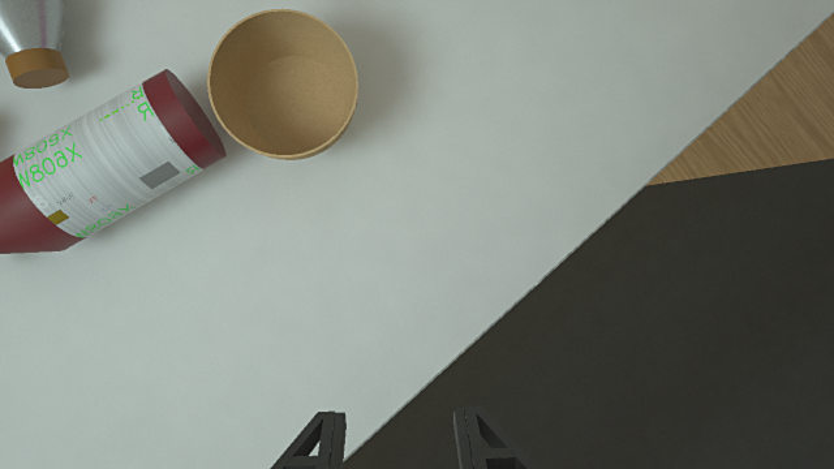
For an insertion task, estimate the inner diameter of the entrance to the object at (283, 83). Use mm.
Approx. 83 millimeters
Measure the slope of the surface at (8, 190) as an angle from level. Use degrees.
Approx. 10 degrees
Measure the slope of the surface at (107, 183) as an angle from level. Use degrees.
Approx. 34 degrees
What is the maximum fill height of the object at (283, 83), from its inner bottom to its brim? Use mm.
Approx. 55 millimeters
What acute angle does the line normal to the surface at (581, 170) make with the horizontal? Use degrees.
Approx. 90 degrees
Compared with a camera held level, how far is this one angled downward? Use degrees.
Approx. 85 degrees
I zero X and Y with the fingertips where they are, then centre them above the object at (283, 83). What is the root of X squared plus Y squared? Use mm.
Approx. 137 millimeters
